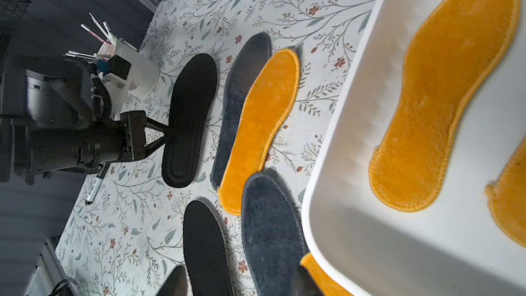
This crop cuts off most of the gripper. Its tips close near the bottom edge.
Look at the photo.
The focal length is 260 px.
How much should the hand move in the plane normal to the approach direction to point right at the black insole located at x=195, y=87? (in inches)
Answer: left 3.7 in / down 2.6 in
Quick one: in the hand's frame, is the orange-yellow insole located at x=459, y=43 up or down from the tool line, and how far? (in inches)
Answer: up 1.8 in
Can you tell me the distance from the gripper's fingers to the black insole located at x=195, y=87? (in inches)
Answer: approximately 17.4 in
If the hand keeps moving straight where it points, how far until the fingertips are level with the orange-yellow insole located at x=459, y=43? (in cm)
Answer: approximately 20.4 cm
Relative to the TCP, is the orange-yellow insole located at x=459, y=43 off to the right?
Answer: yep
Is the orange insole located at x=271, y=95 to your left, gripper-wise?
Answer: nope
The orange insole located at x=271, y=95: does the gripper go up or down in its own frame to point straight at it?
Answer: down
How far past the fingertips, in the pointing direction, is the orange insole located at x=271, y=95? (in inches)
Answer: approximately 12.0 in
